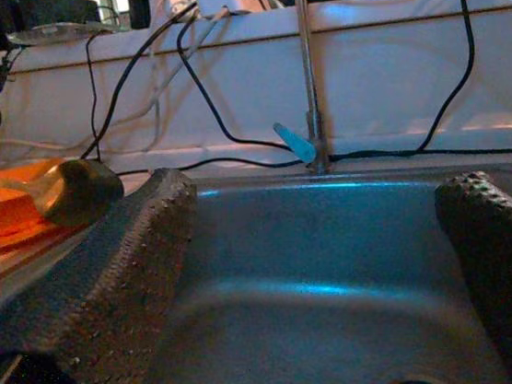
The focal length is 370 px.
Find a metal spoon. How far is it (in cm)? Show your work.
Pixel: (76, 191)
Edge pixels: (55, 165), (71, 225)
Size in pixels = √((71 - 55)² + (225 - 165)²) = 62 px
Physical size ≈ 7.4 cm
Depth = focal length × physical size / size in pixels = 370 × 7.4 / 62 = 44.2 cm
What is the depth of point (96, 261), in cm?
6.1
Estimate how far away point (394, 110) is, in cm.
54.5
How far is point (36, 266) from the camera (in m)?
0.36
